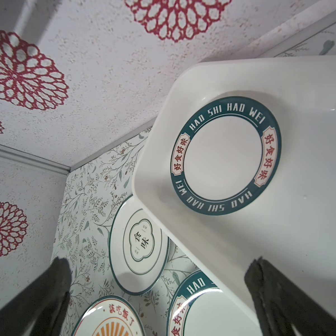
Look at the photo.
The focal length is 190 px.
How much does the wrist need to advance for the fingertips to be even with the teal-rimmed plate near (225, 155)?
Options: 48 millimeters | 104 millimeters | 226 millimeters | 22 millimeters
226 millimeters

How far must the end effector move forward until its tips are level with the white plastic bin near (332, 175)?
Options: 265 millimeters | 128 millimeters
128 millimeters

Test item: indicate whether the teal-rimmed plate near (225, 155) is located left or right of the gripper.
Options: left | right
right

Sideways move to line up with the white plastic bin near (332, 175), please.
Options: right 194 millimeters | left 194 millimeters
right 194 millimeters

